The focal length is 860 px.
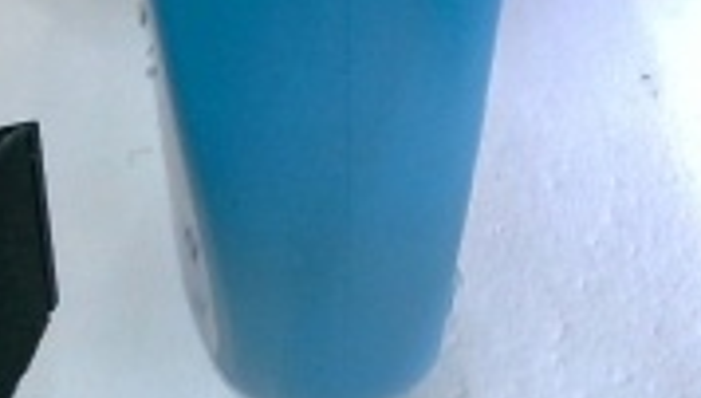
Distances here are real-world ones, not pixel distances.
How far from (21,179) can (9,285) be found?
12 mm

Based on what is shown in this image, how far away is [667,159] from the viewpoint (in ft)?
0.834

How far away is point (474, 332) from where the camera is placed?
8.74 inches

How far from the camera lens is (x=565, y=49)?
0.281m

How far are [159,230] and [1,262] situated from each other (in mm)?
154

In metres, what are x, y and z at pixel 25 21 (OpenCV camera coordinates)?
(-0.115, -0.063, 0.292)

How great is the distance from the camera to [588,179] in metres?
0.250

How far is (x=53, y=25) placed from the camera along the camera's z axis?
0.954 feet

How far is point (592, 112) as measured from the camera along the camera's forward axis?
26.5cm

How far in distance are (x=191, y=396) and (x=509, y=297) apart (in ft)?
0.277

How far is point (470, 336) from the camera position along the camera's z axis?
0.222 metres

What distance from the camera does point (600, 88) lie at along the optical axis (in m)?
0.270

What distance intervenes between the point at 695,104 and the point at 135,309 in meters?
0.176

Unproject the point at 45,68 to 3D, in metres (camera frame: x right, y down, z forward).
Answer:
(-0.102, -0.044, 0.278)

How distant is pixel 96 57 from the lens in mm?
281

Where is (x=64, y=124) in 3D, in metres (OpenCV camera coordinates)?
(-0.090, -0.024, 0.264)
